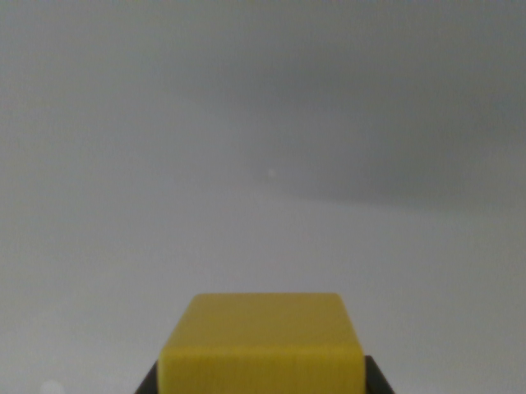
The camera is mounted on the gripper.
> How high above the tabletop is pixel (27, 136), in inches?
0
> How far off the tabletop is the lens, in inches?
11
